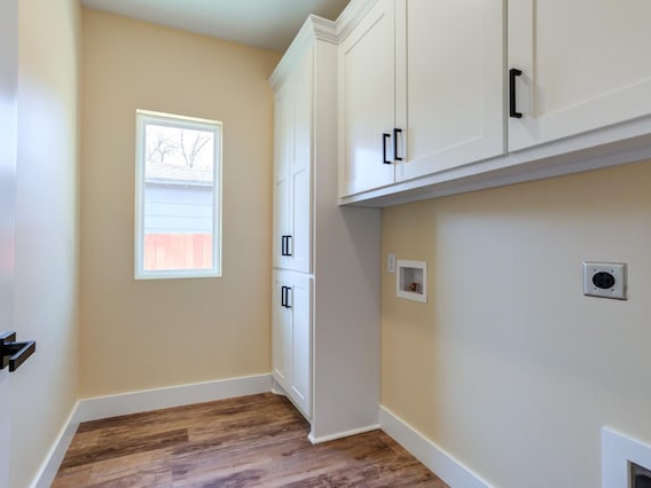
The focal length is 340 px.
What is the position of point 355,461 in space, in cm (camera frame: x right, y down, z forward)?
(17, 124, 193)

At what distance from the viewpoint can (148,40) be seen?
2513 millimetres

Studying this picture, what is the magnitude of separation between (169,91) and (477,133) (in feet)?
7.72

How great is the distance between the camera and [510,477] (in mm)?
1493

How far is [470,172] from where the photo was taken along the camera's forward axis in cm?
130

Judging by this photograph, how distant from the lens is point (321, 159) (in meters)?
2.12

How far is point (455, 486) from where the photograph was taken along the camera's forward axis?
5.64 feet

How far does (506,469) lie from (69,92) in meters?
3.07

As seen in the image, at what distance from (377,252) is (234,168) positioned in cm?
141

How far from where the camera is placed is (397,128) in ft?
5.36

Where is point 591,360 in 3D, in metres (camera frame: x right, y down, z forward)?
(0.94, 0.41, 1.24)

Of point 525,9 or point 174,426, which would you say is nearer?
point 525,9

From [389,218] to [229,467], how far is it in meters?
1.74

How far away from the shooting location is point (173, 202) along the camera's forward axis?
266 cm

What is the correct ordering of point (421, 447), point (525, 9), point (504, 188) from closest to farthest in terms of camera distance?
1. point (525, 9)
2. point (504, 188)
3. point (421, 447)

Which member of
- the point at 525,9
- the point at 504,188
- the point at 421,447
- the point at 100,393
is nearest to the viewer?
the point at 525,9

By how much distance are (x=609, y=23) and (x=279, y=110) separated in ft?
7.41

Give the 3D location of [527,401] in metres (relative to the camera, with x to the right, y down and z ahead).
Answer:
(0.83, 0.65, 1.44)

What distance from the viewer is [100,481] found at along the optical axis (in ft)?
5.62

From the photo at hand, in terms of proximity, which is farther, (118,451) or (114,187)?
(114,187)

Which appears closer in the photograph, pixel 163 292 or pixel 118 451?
pixel 118 451

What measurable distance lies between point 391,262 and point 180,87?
2119 millimetres

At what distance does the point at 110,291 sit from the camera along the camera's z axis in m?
2.39
